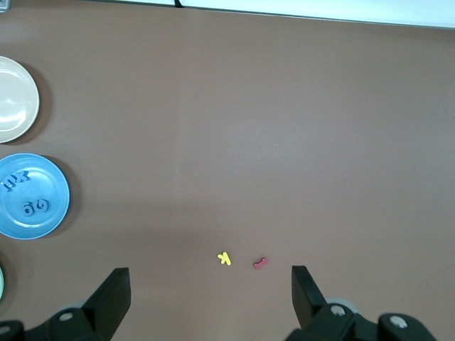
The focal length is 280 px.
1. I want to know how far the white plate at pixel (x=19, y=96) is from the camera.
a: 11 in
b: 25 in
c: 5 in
b: 25 in
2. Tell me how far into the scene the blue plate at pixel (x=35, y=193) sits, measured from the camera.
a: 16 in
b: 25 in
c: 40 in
b: 25 in
